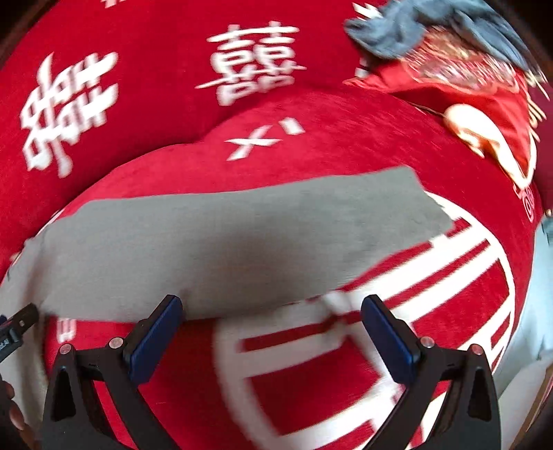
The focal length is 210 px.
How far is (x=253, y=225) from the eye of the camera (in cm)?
16.2

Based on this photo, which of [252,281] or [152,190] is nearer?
[252,281]

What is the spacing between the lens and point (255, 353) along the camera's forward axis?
10.8 centimetres

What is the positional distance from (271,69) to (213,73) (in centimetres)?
9.8

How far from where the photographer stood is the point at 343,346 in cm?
11.0

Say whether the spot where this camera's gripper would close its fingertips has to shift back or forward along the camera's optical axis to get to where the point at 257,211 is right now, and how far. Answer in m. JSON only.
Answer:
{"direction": "forward", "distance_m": 0.041}

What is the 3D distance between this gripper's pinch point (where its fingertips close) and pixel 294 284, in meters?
0.016

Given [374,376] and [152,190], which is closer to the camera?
[374,376]

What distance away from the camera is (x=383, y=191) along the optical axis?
0.159 m

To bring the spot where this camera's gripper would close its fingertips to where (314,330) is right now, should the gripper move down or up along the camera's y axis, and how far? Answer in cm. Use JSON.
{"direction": "down", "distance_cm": 2.0}

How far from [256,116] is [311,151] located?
0.483 ft

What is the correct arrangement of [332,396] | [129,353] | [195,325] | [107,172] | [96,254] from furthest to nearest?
[107,172] → [96,254] → [195,325] → [332,396] → [129,353]

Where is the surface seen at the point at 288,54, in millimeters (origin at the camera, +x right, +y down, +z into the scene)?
(29, -308, 262)

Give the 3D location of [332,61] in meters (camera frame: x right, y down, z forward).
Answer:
(0.120, -0.342, 0.299)

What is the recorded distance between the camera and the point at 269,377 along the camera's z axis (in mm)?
99

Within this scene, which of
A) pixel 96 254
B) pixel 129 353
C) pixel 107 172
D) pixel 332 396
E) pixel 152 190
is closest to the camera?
pixel 129 353

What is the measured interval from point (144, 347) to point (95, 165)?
0.323 m

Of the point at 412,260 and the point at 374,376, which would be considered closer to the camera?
the point at 374,376

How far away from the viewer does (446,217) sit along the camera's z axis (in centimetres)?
13.5

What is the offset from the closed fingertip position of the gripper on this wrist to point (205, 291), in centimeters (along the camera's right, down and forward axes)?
(-4.4, -0.1, 0.1)

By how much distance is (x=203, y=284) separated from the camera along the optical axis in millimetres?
133

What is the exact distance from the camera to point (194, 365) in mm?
101

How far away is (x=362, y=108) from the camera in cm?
26.0

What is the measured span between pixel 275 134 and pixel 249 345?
0.789 ft

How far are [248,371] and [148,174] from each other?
0.252 metres

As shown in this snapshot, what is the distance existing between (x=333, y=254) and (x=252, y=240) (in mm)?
59

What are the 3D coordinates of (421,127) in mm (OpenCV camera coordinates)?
(205, -148, 208)
